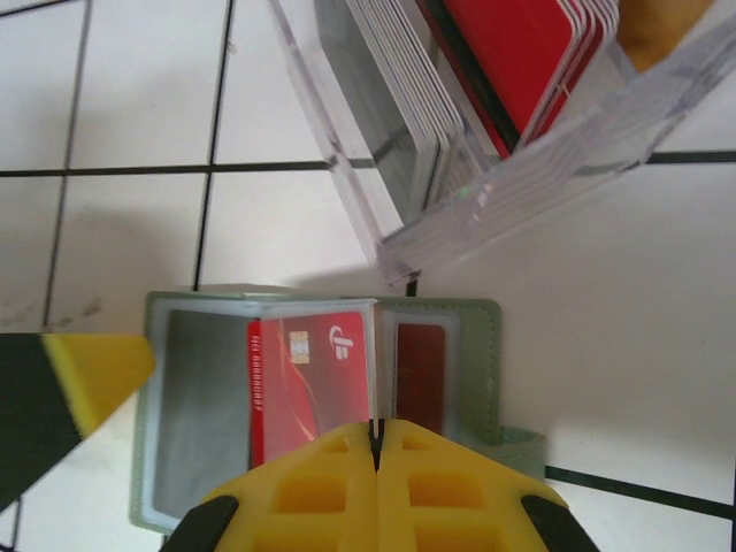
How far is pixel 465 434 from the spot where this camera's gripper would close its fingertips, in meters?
0.065

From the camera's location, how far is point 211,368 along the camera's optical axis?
18.8 centimetres

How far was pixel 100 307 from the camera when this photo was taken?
0.224 m

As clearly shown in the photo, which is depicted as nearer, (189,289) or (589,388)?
(589,388)

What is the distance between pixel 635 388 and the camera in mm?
135

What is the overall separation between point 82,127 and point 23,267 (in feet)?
0.277

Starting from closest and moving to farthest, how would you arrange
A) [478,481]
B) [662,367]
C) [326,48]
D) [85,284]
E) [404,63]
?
[478,481]
[404,63]
[662,367]
[326,48]
[85,284]

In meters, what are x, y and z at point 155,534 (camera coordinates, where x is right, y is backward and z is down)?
(-0.093, -0.198, 0.112)

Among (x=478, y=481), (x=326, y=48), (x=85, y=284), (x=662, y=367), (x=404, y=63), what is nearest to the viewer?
(x=478, y=481)

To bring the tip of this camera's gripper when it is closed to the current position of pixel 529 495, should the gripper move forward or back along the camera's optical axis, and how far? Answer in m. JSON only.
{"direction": "back", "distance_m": 0.031}

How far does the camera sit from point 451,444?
78 mm

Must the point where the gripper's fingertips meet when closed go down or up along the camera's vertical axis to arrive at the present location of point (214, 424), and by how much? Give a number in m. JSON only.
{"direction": "down", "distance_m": 0.024}

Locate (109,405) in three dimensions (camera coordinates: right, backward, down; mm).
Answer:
(-86, -150, 41)

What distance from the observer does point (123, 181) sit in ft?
0.738

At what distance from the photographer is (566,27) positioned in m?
0.085

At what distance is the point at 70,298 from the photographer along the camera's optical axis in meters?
0.233

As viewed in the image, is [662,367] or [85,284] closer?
[662,367]

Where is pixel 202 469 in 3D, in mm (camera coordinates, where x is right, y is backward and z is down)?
(-67, -185, 77)

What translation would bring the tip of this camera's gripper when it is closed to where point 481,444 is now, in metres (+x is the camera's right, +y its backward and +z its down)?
(0.035, -0.054, 0.019)

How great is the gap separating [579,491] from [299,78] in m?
0.183

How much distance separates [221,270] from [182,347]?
0.038 meters

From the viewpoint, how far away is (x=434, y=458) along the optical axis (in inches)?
2.89

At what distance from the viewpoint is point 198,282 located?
20.1cm

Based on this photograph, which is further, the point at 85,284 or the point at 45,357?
the point at 85,284

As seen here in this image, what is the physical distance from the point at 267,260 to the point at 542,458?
125mm

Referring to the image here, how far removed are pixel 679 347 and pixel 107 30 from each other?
29.5 cm
